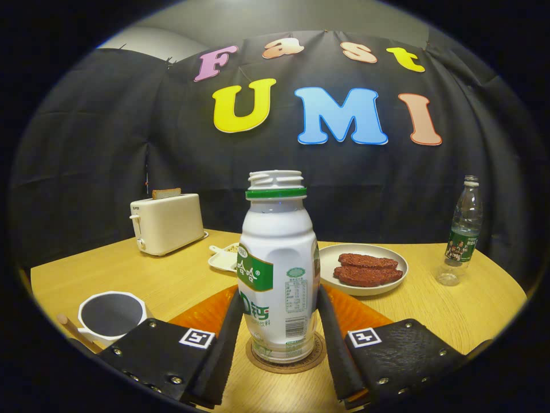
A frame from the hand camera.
Input: How far is the uncapped white bottle at column 279, row 252 from where the picture was taken (centimetres)? Tell me briefly.
Output: 9.9 centimeters.
Input: In this picture, how far from the camera is the toaster at column 166, row 222 (centimetres)? Answer in a sentence.
Output: Its depth is about 49.7 centimeters.
Input: Quick one: depth of the spot at pixel column 423, row 112 (centimetres)? Answer in a sentence.
Output: I'd estimate 53.1 centimeters.
Input: closer to camera: the spot at pixel column 299, row 211 or the plate at column 363, row 269? Tell me briefly.
Output: Looks like the spot at pixel column 299, row 211.
Input: What's the camera-distance offset of the spot at pixel column 380, row 113 beyond the spot at pixel column 234, row 296 (centimetres)? Tell me briefly.
Output: 48.6 centimeters farther.
Input: Depth estimate for the spot at pixel column 256, row 92, please. Report lengths in centimetres. Tell me briefly.
Output: Roughly 74.9 centimeters.
